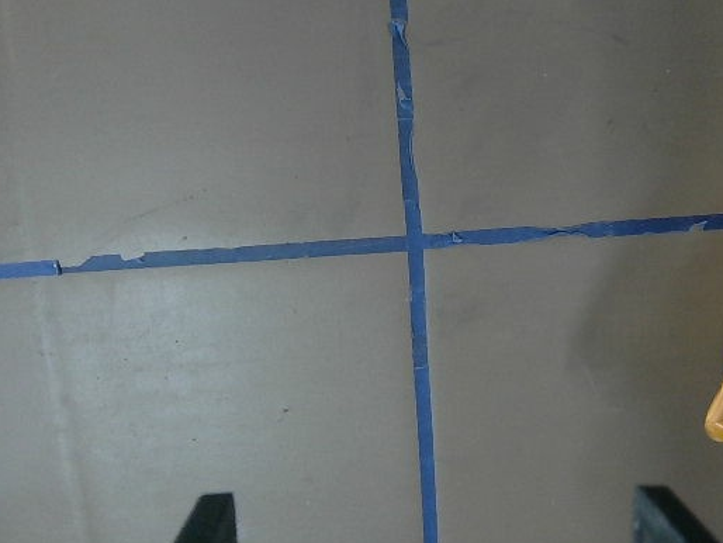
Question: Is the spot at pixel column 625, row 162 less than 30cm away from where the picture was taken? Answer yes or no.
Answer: no

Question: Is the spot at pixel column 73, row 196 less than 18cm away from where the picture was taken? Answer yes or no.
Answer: no

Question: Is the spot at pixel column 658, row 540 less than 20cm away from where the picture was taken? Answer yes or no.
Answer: yes

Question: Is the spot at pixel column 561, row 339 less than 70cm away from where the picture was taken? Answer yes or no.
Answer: yes

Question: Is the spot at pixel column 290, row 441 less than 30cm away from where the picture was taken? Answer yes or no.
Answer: no

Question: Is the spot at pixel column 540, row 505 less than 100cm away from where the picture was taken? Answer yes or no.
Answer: yes

